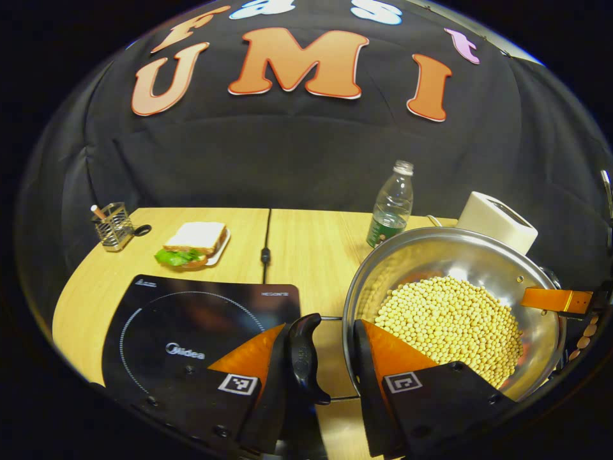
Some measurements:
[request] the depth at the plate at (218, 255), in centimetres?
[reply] Roughly 37.7 centimetres from the viewpoint.
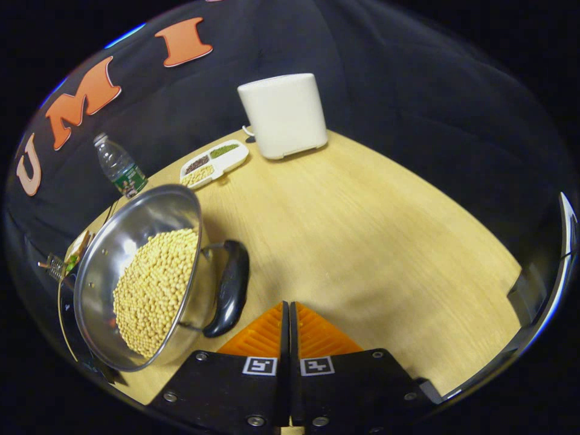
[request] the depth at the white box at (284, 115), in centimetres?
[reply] Roughly 24.5 centimetres from the viewpoint.
